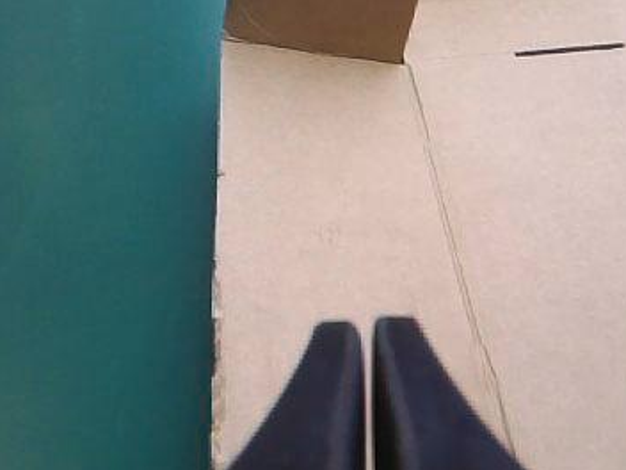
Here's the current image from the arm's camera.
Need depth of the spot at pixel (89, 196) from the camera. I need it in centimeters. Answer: 40.4
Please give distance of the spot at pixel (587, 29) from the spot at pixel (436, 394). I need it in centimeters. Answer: 42.0
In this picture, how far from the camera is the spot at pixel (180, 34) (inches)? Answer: 19.5
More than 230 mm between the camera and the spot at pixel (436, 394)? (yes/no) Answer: No.
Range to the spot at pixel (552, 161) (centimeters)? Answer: 39.7
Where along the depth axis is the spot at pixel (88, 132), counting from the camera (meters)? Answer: 0.437
